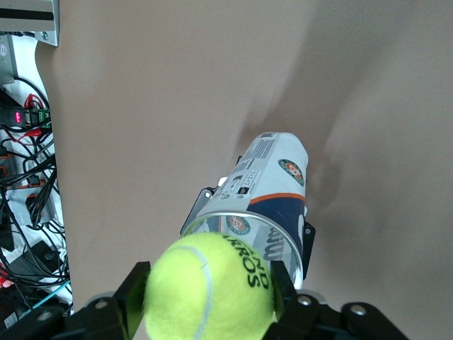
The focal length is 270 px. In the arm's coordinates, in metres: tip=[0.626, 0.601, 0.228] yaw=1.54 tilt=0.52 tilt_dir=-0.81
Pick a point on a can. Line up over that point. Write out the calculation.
Can: pixel (265, 202)
Where the gripper would land: (281, 145)
Offset right in the picture ≈ 0.022 m (as if seen from straight overhead; perspective puts the point's pixel left of the landing spot)
Offset up in the picture ≈ 0.031 m (as if seen from straight overhead; perspective puts the point's pixel below the landing spot)
Picture right, in the arm's axes = (cos(yaw), sin(yaw)) = (cos(1.54), sin(1.54)) = (0.031, 1.000)
Picture up, in the arm's axes = (-sin(yaw), cos(yaw)) = (-1.000, 0.031)
Move = offset right * picture right + offset up * picture up = 0.022 * (0.031, 1.000) + 0.031 * (-1.000, 0.031) = (-0.030, 0.023) m
Goal = tip + move = (0.626, 0.601) + (-0.030, 0.023) = (0.596, 0.624) m
Distance to move = sqrt((-0.030)^2 + 0.023^2) = 0.038 m
Lined up to begin with (within 0.02 m)? 0.038 >= 0.02, so no
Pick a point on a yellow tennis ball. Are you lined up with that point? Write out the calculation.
Yellow tennis ball: pixel (210, 287)
Where the gripper would land: (281, 145)
Offset right in the picture ≈ 0.015 m (as if seen from straight overhead; perspective puts the point's pixel left of the landing spot)
Offset up in the picture ≈ 0.028 m (as if seen from straight overhead; perspective puts the point's pixel below the landing spot)
Picture right, in the arm's axes = (cos(yaw), sin(yaw)) = (cos(1.54), sin(1.54)) = (0.031, 1.000)
Picture up, in the arm's axes = (-sin(yaw), cos(yaw)) = (-1.000, 0.031)
Move = offset right * picture right + offset up * picture up = 0.015 * (0.031, 1.000) + 0.028 * (-1.000, 0.031) = (-0.028, 0.016) m
Goal = tip + move = (0.626, 0.601) + (-0.028, 0.016) = (0.598, 0.617) m
Distance to move = sqrt((-0.028)^2 + 0.016^2) = 0.032 m
Lined up (within 0.02 m)? 0.032 >= 0.02, so no
